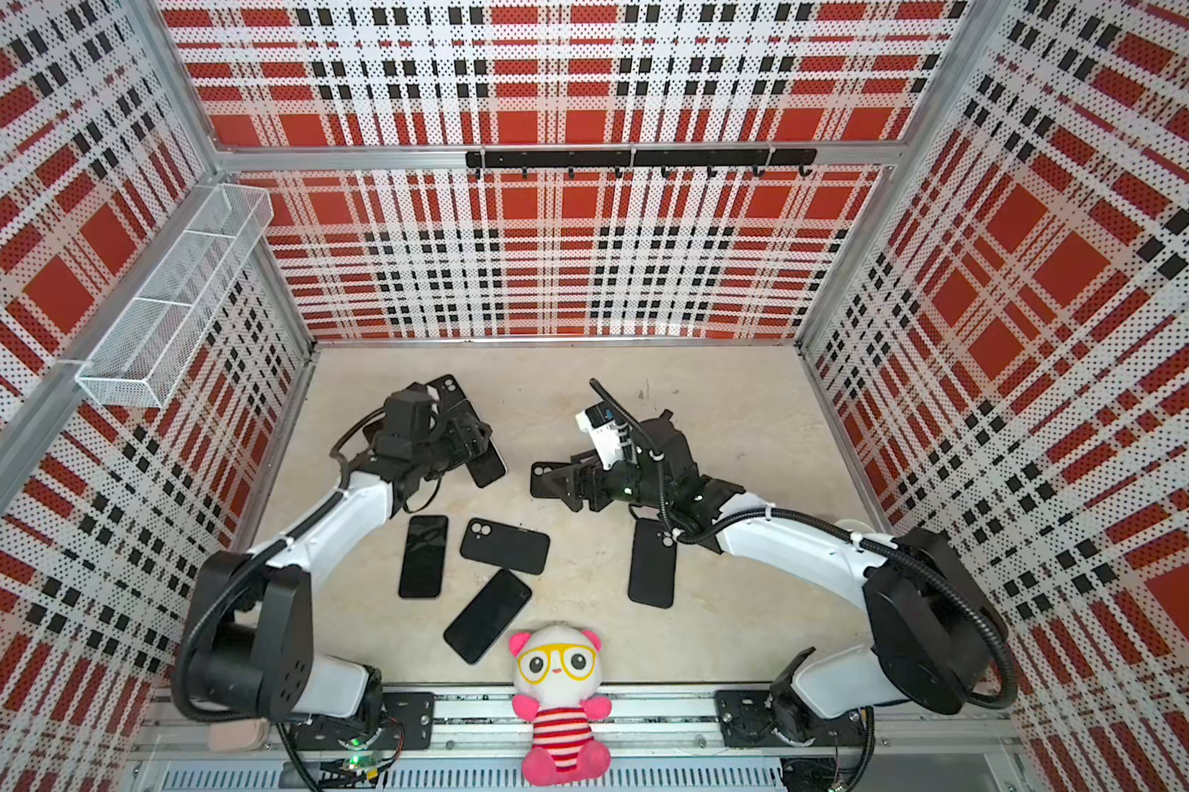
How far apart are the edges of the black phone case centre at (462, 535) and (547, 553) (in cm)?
15.3
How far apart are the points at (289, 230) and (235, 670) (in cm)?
85.3
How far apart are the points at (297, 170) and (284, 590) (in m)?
0.789
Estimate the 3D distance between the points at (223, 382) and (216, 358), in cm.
4.8
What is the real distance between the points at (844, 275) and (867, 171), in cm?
21.0
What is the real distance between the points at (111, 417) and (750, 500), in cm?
82.8
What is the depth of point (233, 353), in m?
0.997
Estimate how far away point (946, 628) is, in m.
0.453
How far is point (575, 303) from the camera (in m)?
1.228
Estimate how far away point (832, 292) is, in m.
1.125
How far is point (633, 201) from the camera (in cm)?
101.2
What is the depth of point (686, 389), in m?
1.145
